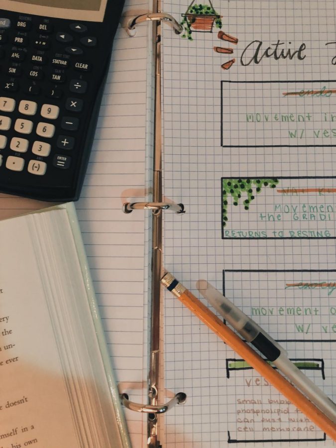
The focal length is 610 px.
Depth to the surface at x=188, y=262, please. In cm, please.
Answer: 35.2cm
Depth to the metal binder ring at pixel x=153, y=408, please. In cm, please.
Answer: 33.4cm
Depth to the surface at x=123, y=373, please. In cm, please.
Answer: 34.2cm
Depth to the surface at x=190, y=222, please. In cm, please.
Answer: 35.5cm
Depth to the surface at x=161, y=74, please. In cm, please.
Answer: 36.5cm
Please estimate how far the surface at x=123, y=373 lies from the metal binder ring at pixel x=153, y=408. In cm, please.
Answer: 2.5cm
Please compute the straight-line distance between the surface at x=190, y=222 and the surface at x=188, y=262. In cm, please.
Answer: 2.3cm
